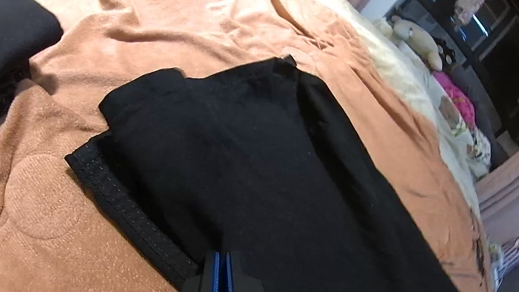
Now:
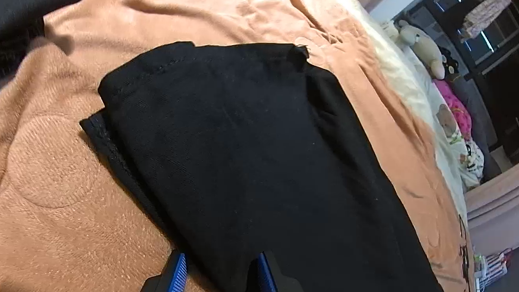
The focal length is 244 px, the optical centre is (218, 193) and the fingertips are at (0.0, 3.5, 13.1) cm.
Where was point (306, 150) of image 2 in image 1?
[298, 161]
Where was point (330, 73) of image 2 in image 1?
[319, 80]
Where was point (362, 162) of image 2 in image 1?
[356, 168]
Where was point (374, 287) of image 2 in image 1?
out of view
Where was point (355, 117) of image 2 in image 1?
[347, 122]
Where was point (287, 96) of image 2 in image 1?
[276, 110]
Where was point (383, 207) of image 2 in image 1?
[381, 211]
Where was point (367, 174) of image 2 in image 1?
[362, 179]
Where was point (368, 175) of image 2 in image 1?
[364, 180]
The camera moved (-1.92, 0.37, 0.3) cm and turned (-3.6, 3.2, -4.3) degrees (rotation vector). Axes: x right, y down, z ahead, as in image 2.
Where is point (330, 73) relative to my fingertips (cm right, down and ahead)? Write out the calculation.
In image 1: (319, 80)
Lens distortion: too large to triangulate
Depth: about 22.1 cm
Right of the camera: about 12.3 cm
Down from the camera: about -13.0 cm
From the fingertips = (right, down, depth) - fingertips = (12.3, -13.0, 22.1) - (0.0, 3.5, 13.1) = (12.3, -16.5, 9.0) cm
Would closing now pinch that exact spot? no
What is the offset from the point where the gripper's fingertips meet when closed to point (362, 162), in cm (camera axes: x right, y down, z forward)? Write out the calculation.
In image 1: (356, 168)
Lens distortion: too large to triangulate
Depth: about 19.2 cm
Right of the camera: about 13.1 cm
Down from the camera: about -2.8 cm
From the fingertips = (right, down, depth) - fingertips = (13.1, -2.8, 19.2) - (0.0, 3.5, 13.1) = (13.1, -6.3, 6.1) cm
Would closing now pinch that exact spot? no
